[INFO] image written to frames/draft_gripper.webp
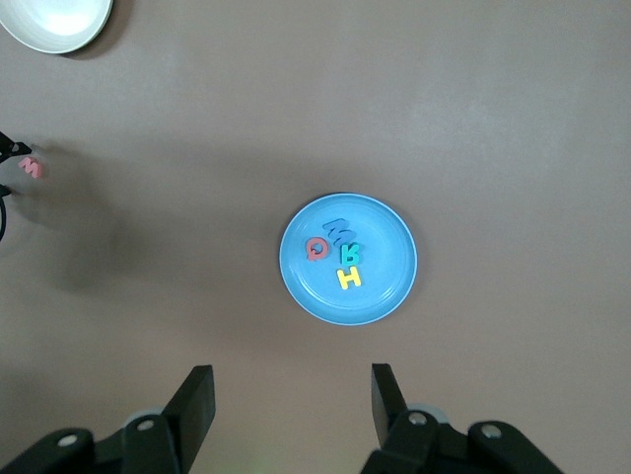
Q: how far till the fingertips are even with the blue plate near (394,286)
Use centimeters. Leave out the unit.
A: 39.0
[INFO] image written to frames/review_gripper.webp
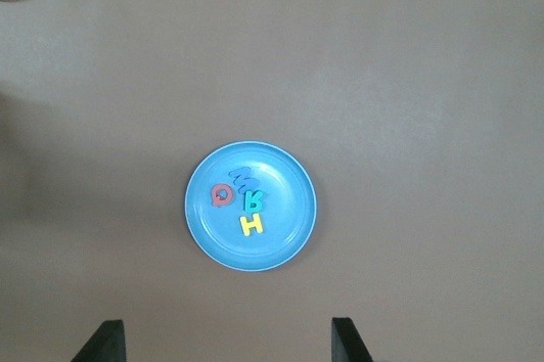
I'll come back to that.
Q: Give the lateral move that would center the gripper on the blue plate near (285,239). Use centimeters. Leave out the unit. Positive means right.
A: +6.2
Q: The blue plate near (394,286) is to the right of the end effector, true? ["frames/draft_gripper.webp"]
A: yep
